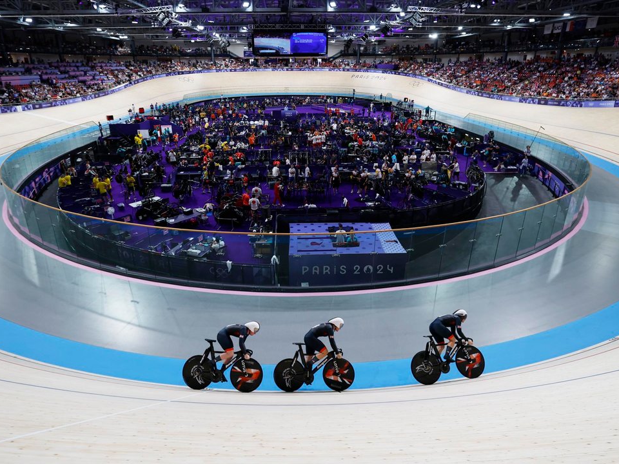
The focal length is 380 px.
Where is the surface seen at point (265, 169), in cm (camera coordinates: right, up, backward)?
(-198, 283, -1707)

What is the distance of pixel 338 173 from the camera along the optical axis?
15855mm

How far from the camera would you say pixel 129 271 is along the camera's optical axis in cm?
890

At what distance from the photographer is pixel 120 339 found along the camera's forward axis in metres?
7.01

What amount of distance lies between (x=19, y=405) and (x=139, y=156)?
644 inches

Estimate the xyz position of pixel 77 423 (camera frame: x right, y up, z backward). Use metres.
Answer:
(-2.27, -1.87, -3.68)

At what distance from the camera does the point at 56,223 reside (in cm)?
935

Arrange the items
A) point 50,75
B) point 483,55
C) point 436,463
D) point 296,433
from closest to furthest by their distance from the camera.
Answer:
point 436,463 → point 296,433 → point 50,75 → point 483,55

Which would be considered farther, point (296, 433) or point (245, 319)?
point (245, 319)

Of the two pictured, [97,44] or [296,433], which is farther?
[97,44]

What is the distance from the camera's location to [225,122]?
1107 inches

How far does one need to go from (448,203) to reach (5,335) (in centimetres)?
1210

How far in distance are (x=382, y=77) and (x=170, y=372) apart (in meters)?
49.3

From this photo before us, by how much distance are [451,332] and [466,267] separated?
13.6 feet

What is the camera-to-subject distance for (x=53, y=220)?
30.7 feet

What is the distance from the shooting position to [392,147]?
68.9ft

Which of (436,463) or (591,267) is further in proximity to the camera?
(591,267)

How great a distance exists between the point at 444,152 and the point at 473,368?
1603cm

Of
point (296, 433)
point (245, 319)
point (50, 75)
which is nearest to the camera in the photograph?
point (296, 433)

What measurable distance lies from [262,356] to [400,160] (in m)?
14.1

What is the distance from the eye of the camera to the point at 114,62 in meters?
49.4

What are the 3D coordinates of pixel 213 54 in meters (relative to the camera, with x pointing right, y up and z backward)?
(-14.37, 26.49, -55.98)

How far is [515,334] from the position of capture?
711 cm
